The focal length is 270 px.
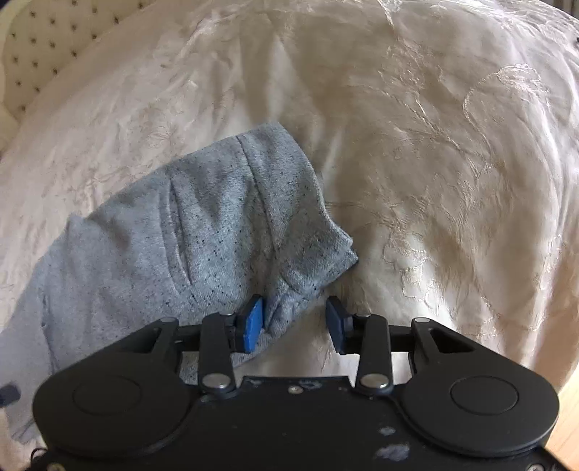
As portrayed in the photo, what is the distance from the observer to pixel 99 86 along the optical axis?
0.498m

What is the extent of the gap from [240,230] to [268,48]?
22.7 centimetres

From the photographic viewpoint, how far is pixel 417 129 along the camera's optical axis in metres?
0.166

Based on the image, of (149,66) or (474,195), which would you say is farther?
(149,66)

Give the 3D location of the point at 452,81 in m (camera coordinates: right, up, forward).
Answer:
(0.127, 0.134, 0.164)

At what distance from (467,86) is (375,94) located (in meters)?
0.081

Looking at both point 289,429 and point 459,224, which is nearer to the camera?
point 289,429

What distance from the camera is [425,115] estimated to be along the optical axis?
16.7 cm

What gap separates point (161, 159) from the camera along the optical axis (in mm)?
244

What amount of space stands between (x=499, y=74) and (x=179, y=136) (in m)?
0.317

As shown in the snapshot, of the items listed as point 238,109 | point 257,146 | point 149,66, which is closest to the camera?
point 257,146

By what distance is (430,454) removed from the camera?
0.116ft

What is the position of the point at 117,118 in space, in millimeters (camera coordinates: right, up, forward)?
(-297, 209, 337)

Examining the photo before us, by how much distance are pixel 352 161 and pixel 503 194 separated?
110mm

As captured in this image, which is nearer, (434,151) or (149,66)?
(434,151)

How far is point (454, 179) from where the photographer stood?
0.496 feet

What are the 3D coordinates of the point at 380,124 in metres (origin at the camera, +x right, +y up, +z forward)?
(0.060, 0.087, 0.176)

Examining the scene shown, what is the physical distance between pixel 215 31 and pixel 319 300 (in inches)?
19.26

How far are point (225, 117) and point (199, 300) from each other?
18.0 centimetres

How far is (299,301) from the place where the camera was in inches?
5.58

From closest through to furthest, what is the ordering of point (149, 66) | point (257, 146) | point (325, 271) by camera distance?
point (325, 271), point (257, 146), point (149, 66)

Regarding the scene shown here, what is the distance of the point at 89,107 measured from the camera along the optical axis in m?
0.441

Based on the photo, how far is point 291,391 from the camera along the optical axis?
55 millimetres
